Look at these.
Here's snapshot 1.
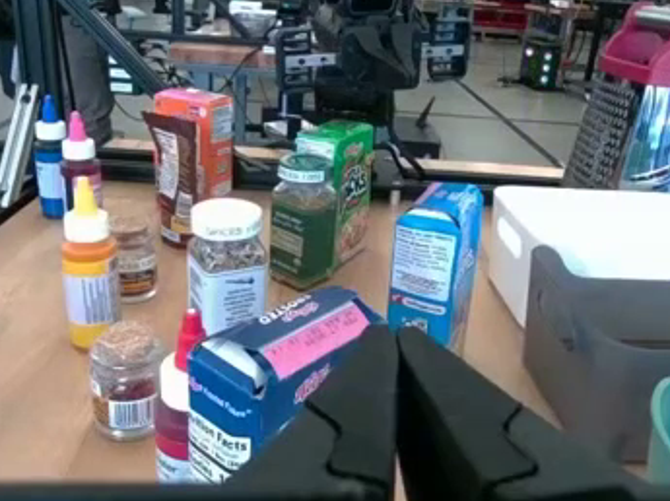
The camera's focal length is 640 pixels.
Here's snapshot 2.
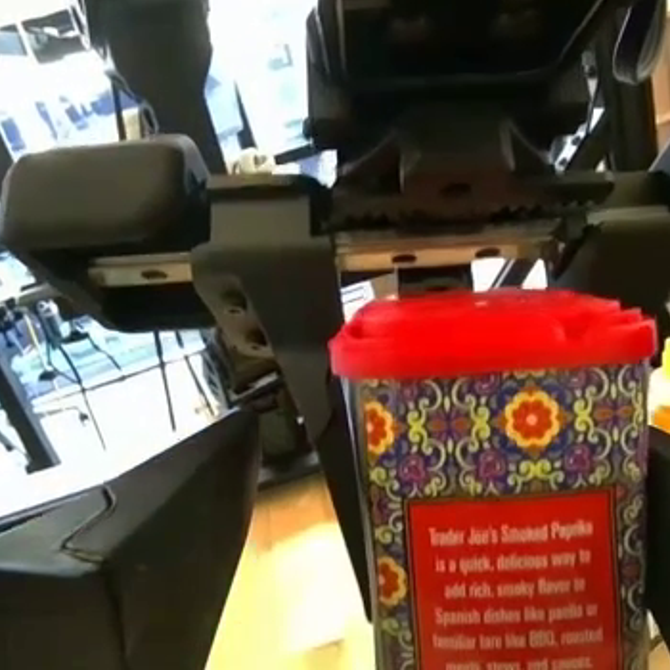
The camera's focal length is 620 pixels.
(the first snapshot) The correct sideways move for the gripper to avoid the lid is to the right.
